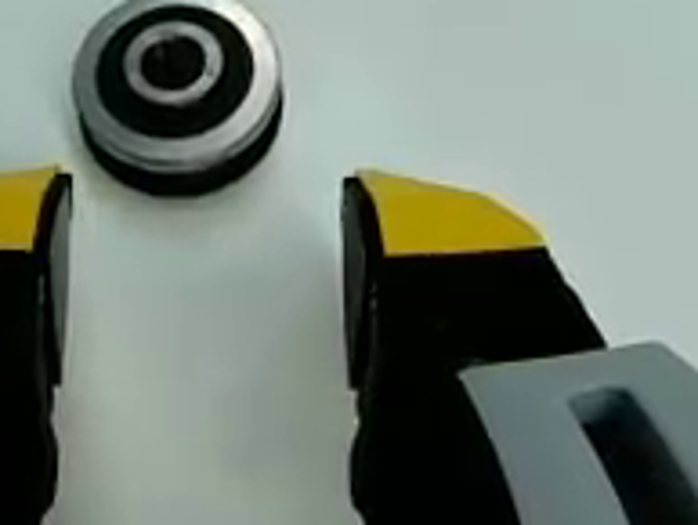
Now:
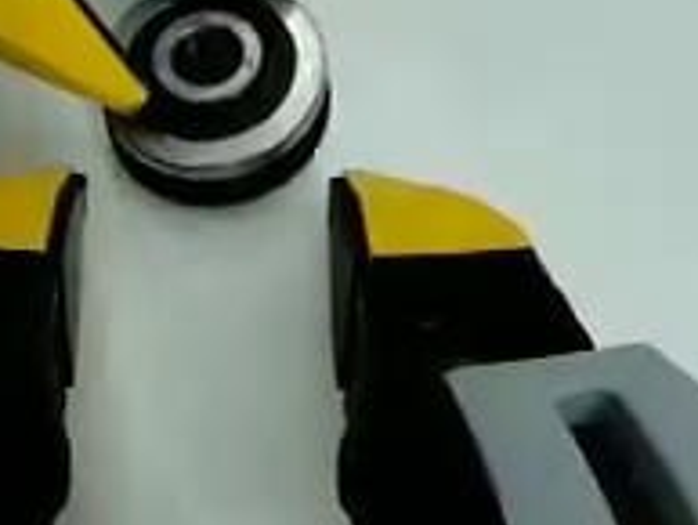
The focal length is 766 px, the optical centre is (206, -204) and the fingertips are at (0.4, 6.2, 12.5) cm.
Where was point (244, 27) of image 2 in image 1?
[207, 37]
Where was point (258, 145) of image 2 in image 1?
[218, 143]
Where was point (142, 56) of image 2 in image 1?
[114, 59]
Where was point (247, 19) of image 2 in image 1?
[210, 31]
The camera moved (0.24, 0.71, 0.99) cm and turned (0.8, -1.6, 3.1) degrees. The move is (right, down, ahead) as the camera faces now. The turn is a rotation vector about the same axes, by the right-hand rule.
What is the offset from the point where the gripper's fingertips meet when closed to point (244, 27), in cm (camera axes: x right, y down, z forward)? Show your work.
Same point in image 1: (207, 37)
Lens distortion: too large to triangulate
Estimated depth ≈ 13.3 cm
Right of the camera = (x − centre x) × depth ÷ focal length = (244 − 206) × 13.3 ÷ 766 = 0.7 cm
Down from the camera = (y − centre y) × depth ÷ focal length = (27 − (-204)) × 13.3 ÷ 766 = 4.0 cm
From the fingertips = (right, down, depth) − fingertips = (0.7, 4.0, 13.3) − (0.4, 6.2, 12.5) = (0.3, -2.2, 0.8) cm
Between the fingers? no
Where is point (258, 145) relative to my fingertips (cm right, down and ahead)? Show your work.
Same point in image 1: (218, 143)
Lens distortion: too large to triangulate
Estimated depth ≈ 11.8 cm
Right of the camera ≈ 0.9 cm
Down from the camera ≈ 5.8 cm
From the fingertips = (right, down, depth) − fingertips = (0.9, 5.8, 11.8) − (0.4, 6.2, 12.5) = (0.5, -0.4, -0.7) cm
Between the fingers? yes
